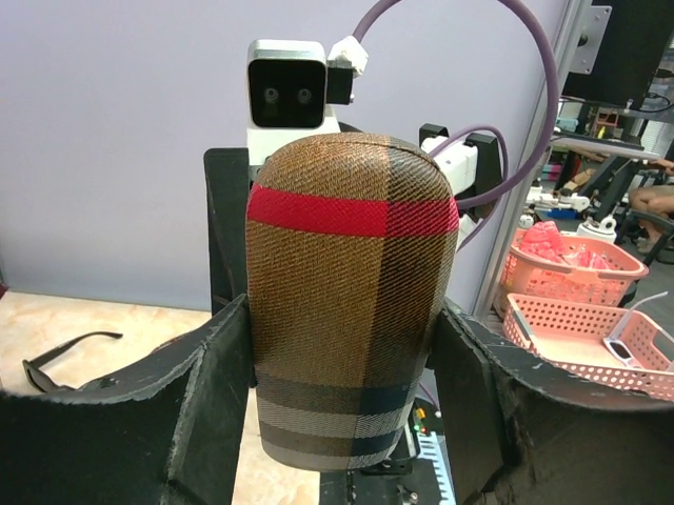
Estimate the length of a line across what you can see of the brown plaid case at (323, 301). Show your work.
Actual span: about 5.8 cm
Edges: (250, 301), (441, 301)
Span in the image = 441 - 250 = 191 px
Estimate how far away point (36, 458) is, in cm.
4.6
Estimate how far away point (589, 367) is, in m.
0.683
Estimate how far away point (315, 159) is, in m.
0.104
